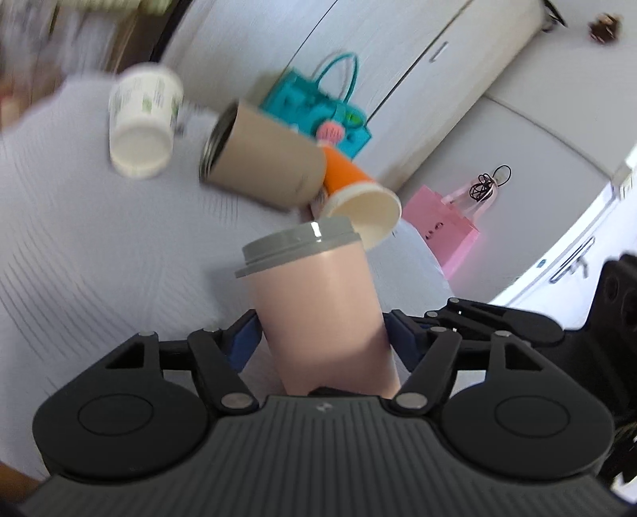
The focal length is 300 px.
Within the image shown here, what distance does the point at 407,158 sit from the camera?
1.11m

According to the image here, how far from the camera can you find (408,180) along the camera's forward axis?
3.935ft

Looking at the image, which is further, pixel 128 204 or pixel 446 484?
pixel 128 204

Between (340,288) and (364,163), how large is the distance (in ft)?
3.33

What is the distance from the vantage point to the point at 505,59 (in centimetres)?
83.5

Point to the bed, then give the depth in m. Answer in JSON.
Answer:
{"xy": [79, 258], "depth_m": 0.121}

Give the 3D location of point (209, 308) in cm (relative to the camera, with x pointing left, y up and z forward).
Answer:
(6.5, -3.6, 16.0)

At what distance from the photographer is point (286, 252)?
0.388ft

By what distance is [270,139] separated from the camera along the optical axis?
0.22m

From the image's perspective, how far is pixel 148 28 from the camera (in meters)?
0.65

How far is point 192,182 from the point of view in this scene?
22.6 centimetres

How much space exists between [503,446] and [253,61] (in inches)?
35.00

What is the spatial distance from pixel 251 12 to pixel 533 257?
1.02 m

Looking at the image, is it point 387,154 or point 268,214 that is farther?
point 387,154

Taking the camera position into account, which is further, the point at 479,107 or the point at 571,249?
the point at 479,107

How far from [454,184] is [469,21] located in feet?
2.05

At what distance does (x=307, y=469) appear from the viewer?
4.1 centimetres

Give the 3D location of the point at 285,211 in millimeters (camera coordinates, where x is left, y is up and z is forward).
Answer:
(35, 34, 286)
